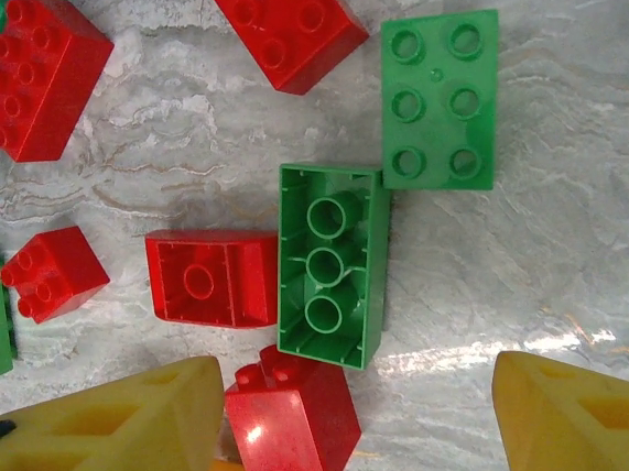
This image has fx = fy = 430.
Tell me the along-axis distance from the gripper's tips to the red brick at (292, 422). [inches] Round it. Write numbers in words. One inch
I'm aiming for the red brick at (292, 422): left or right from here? Left
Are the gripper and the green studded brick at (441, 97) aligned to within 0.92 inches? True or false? False
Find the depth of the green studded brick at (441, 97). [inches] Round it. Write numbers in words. Five inches
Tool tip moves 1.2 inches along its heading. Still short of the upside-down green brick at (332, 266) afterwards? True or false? True
